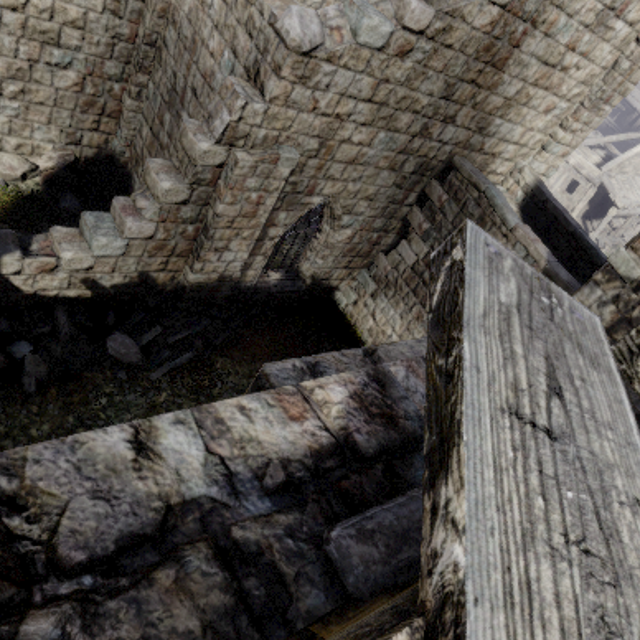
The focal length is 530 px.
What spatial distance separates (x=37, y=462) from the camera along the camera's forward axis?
4.24 ft

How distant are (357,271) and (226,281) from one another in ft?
15.5

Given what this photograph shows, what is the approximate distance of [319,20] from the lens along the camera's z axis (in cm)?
1002

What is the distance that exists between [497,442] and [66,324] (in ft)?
38.9

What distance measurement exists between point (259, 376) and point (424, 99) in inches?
450

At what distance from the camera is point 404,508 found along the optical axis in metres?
1.63

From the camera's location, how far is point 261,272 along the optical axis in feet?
49.4

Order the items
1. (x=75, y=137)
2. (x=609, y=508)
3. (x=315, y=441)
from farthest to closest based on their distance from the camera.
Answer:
(x=75, y=137) → (x=315, y=441) → (x=609, y=508)

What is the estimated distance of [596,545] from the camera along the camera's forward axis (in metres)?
0.95

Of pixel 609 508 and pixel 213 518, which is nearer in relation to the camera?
pixel 609 508

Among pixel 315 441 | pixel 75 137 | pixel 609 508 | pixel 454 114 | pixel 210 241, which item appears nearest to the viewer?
pixel 609 508

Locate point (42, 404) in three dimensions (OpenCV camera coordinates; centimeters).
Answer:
(-549, 174, 1043)

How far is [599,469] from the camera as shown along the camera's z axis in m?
1.12

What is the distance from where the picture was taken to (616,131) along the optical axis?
57.6 metres

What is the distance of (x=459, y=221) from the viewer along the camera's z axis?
45.4ft

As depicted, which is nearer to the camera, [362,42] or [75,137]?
[362,42]

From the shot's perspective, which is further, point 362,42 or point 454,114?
point 454,114

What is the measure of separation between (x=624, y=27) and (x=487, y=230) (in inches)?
220

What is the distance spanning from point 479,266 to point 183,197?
34.0 feet

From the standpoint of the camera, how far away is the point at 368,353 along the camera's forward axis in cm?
272

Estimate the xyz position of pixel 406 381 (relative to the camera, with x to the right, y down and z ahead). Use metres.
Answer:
(0.36, 0.27, 2.19)

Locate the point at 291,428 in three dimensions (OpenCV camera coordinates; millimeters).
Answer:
(-95, 370, 1736)

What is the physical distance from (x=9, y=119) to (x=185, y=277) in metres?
5.72
